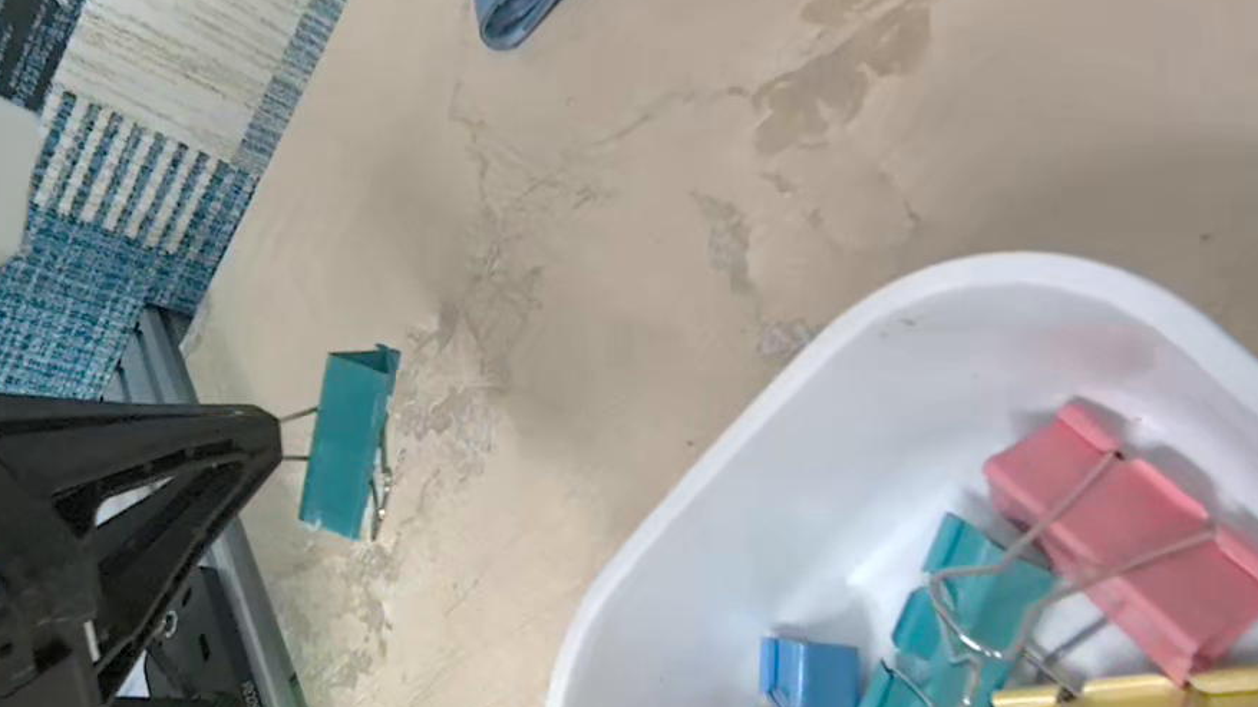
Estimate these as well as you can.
will need to grip the pink clip @ <1116, 515>, how wide is it
(Unit: cm) Tell me briefly.
2.6 cm, roughly.
The teal binder clip @ <342, 496> and the pink clip @ <1116, 515>: which is further from the camera? Answer in a sentence.
The farther one is the teal binder clip.
